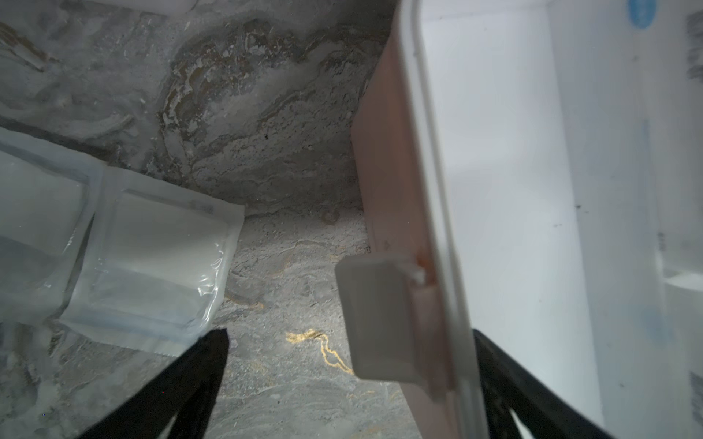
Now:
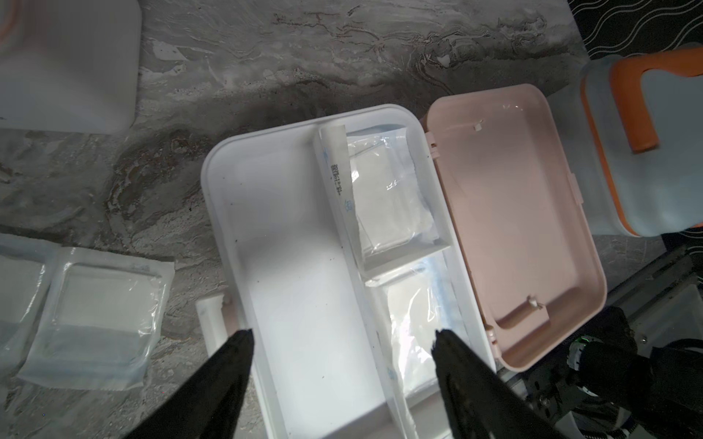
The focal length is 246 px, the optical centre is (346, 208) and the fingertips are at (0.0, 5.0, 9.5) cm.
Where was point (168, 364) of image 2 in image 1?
[232, 333]
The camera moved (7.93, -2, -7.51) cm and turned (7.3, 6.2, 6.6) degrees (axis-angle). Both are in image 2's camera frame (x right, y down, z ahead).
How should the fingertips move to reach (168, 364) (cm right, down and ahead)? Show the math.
Match in image 1: (232, 333)
Lens distortion: small
Without the rotation = (232, 333) rotated by (-7.3, -6.2, -6.6) degrees = (206, 401)
Parallax in x = 206 - 168 = 38 px
Pixels from centre = 206 - 346 = -140 px
Depth = (focal length · move right - pixels from centre · move ahead) / parallax = (246 · 7.93 - (-140) · (-7.51)) / 38 = (1950.78 - 1051.4) / 38 = 899.38 / 38 = 23.7 cm
Right of the camera ≈ -17.1 cm
Down from the camera ≈ 14.1 cm
From the fingertips = (right, down, depth) - fingertips = (-17.1, 14.1, 23.7) - (0.0, 5.0, 9.5) = (-17.1, 9.1, 14.2) cm
If I closed now, would that point be between the fingertips? no
